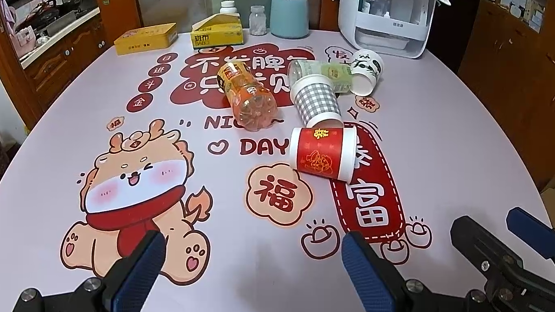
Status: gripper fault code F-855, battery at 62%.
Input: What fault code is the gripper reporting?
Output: F-855
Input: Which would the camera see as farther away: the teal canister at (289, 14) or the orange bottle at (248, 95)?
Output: the teal canister
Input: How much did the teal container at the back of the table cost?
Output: I can't tell its price from a photo.
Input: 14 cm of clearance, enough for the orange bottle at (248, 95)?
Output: yes
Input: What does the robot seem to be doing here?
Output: It seems to be getting ready to pick up or tidy the items lying on the table, though the photo doesn't show for certain.
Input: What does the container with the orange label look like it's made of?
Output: It looks like clear plastic.
